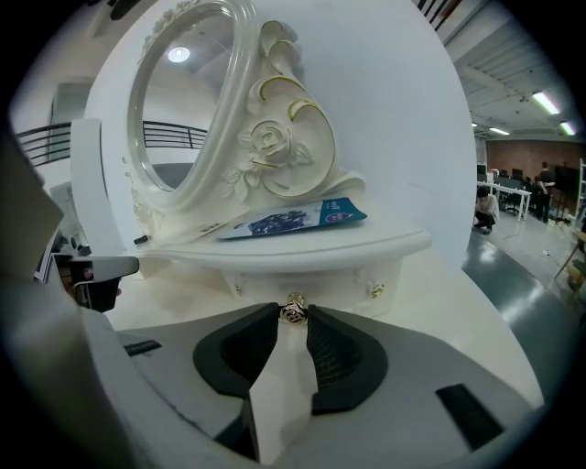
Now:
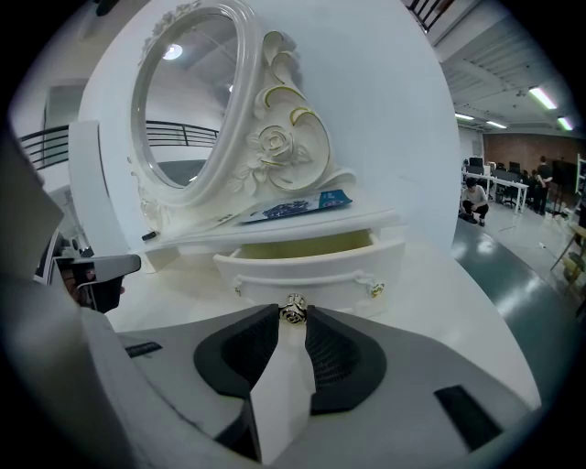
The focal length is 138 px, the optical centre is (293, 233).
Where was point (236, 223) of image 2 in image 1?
[217, 237]
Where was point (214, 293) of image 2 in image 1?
[197, 312]
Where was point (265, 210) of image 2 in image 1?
[253, 221]
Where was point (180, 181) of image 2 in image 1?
[175, 184]
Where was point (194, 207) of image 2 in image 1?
[183, 212]
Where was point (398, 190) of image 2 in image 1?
[411, 199]
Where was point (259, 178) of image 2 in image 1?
[251, 182]
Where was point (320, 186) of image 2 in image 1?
[322, 193]
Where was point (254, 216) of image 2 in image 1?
[238, 229]
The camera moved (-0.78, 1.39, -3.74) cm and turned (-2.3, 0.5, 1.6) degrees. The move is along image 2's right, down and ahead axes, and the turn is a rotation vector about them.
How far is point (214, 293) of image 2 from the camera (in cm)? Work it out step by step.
Match in image 1: (197, 312)
Lens distortion: too large to triangulate
Estimated depth ≈ 21.0 cm
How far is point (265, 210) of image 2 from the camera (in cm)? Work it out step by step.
Match in image 1: (253, 221)
Lens distortion: small
Without the rotation = (253, 221) rotated by (2.3, -0.5, -1.6) degrees = (251, 217)
Disparity in x = 251 − 265 = -14 px
Pixels from centre = 251 − 293 = -42 px
Depth = (focal length × move right − pixels from centre × move ahead) / disparity = (138 × (-0.78) − (-42) × (-3.74)) / (-14) = (-107.64 − 157.08) / (-14) = -264.72 / (-14) = 18.9 cm
